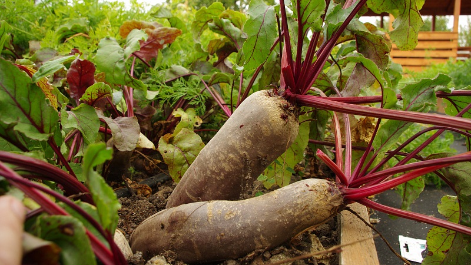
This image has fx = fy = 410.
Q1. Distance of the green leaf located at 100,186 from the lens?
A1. 35.5 cm

